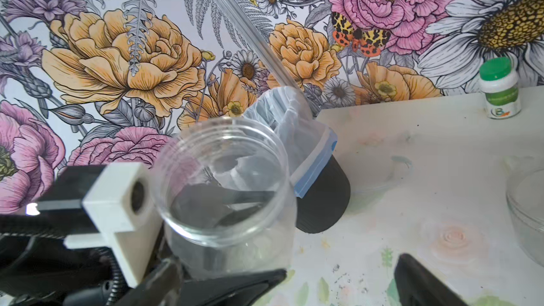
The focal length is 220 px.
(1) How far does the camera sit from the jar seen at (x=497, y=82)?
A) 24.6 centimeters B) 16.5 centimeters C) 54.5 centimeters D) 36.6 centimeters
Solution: D) 36.6 centimeters
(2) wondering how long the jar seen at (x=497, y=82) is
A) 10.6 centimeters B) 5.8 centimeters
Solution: A) 10.6 centimeters
